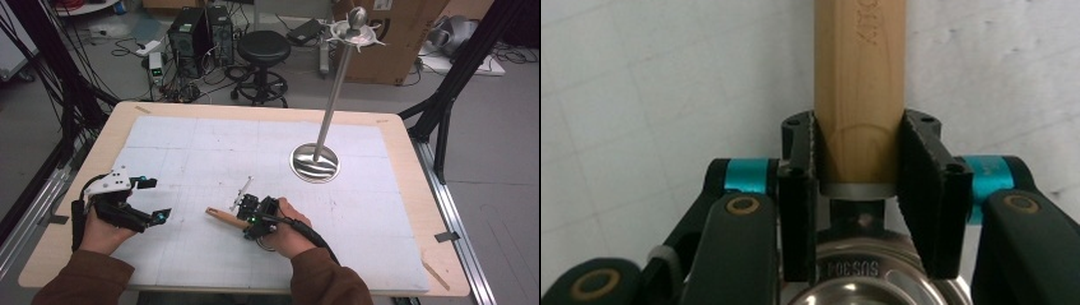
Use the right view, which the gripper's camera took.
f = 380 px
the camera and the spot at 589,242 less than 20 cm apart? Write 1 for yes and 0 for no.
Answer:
1
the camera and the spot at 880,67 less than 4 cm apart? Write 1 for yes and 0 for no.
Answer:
0
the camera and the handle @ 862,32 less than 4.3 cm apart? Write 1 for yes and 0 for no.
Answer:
0
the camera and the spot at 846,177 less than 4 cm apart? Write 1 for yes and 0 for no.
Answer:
0
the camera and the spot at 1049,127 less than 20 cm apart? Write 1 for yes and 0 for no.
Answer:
1
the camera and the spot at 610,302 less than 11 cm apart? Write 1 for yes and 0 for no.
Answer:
1
